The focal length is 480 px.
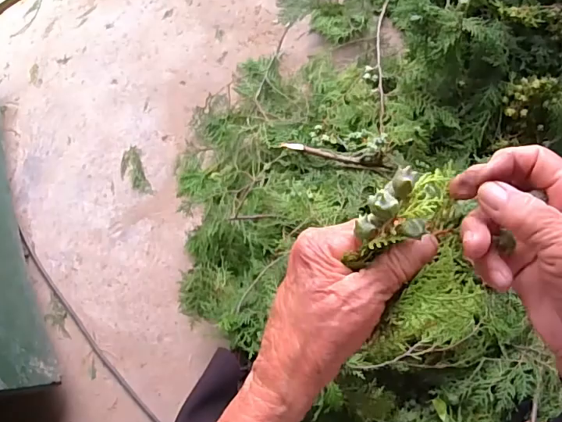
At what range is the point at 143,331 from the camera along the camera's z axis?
0.797m

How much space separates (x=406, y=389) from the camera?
25.34 inches

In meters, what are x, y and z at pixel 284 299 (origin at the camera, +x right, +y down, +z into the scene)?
(0.002, 0.047, 0.254)

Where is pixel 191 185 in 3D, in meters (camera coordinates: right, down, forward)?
(-0.159, -0.046, 0.839)

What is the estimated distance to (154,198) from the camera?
33.95 inches

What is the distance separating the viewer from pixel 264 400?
0.243 metres

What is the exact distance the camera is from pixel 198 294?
30.27 inches

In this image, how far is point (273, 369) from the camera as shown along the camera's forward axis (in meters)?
0.242

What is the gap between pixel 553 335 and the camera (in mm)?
220

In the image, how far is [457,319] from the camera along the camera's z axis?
591mm

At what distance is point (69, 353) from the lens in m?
0.818

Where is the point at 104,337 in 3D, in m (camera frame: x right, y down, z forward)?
(-0.326, 0.220, 0.813)

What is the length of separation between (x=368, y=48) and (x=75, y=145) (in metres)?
0.604
